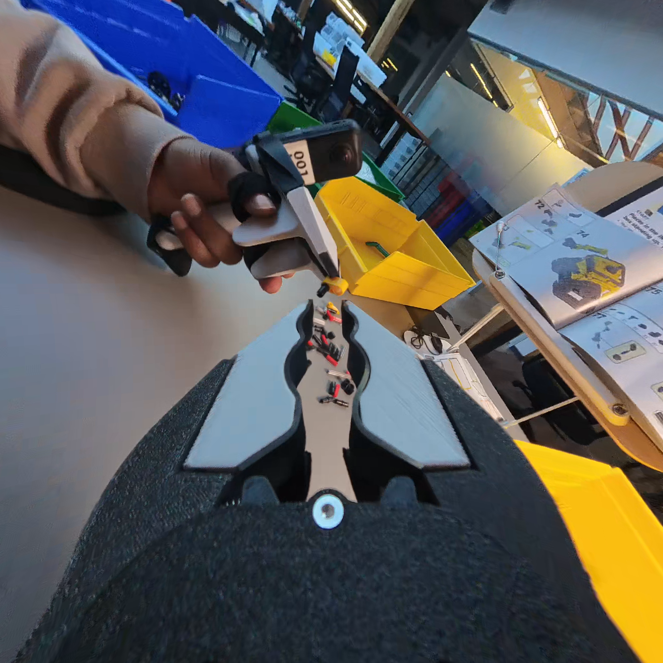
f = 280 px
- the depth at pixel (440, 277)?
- Maybe 49.0 cm.
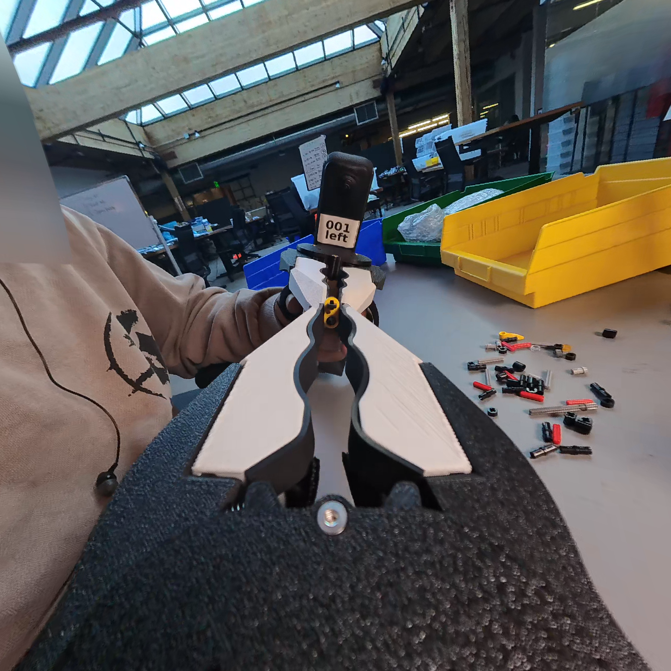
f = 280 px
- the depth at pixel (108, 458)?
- Maybe 21.9 cm.
